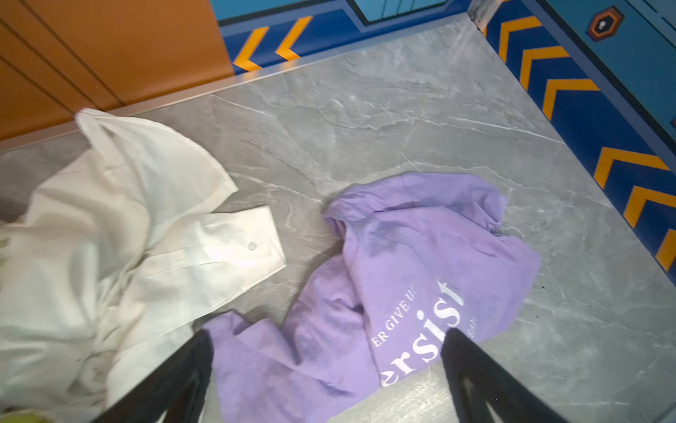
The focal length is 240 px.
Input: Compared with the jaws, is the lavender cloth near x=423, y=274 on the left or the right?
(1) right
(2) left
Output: 1
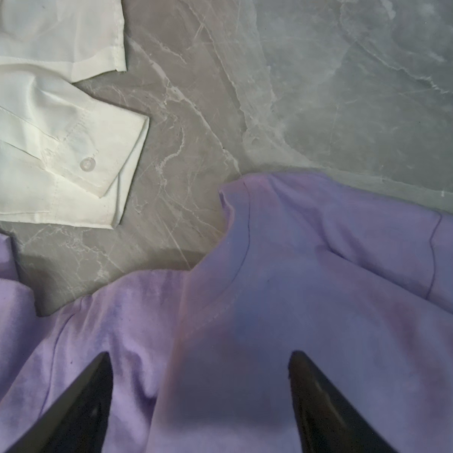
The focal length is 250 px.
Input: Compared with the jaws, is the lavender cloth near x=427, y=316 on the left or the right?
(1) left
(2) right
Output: 2
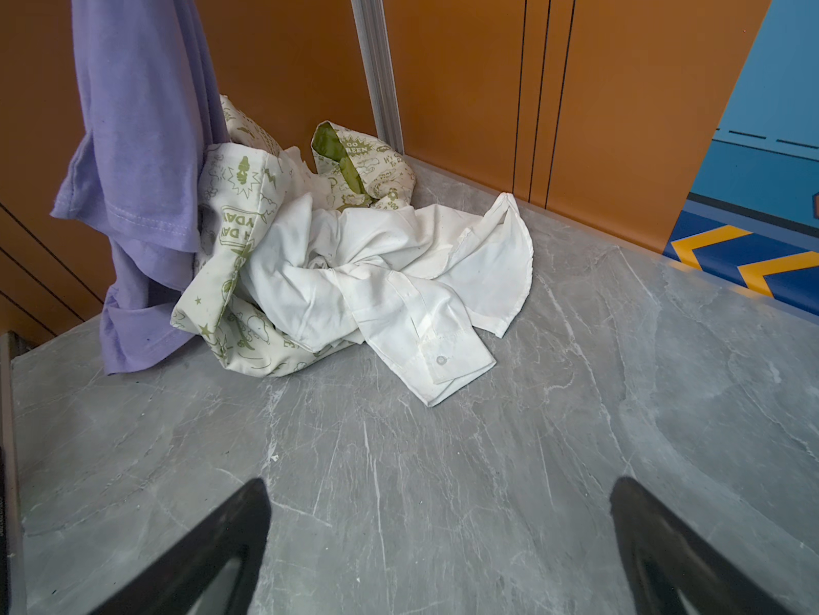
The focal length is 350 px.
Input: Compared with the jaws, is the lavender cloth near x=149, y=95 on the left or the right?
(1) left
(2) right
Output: 1
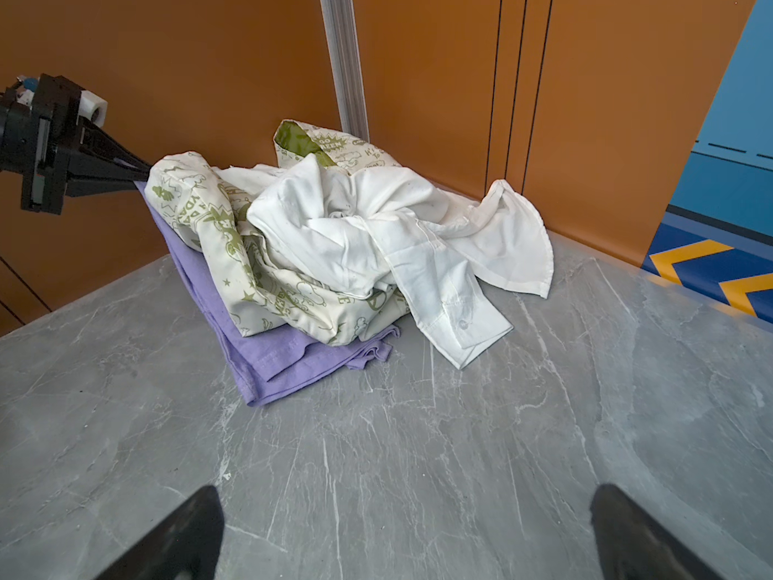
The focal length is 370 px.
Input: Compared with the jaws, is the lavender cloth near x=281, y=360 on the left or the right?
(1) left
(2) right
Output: 1
